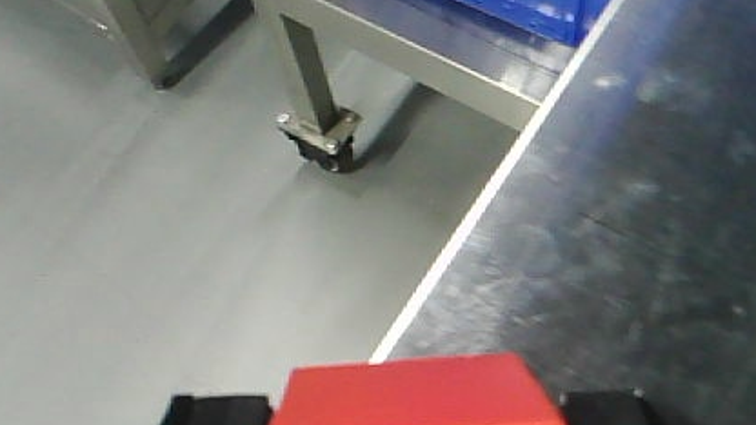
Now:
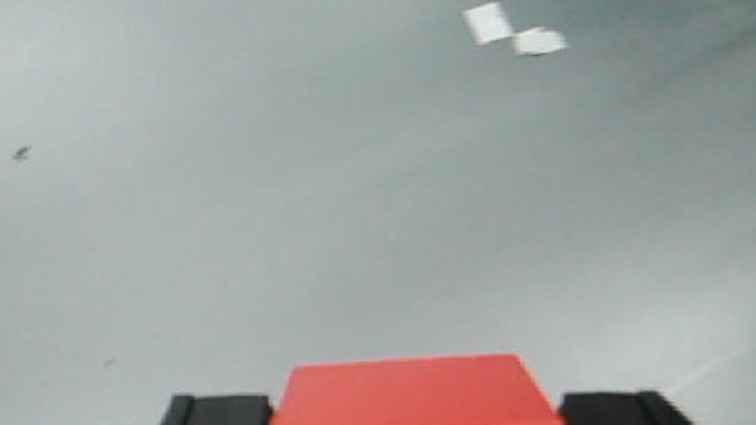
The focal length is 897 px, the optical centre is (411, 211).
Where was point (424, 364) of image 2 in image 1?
moved
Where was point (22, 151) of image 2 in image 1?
out of view
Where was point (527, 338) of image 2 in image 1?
hidden
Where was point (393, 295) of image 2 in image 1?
[196, 361]
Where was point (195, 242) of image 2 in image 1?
out of view
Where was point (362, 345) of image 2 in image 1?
hidden
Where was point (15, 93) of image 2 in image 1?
out of view
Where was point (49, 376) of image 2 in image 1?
out of view
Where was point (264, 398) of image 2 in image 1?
on the gripper
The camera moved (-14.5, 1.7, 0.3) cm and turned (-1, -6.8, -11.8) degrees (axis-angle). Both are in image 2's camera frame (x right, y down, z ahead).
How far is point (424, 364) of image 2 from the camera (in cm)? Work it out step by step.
Same point in image 1: it moved, so can't triangulate
Depth by eye ≈ 13.9 cm
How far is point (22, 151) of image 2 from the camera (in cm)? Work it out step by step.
Same point in image 1: out of view, so can't triangulate
Depth by eye ≈ 135.2 cm
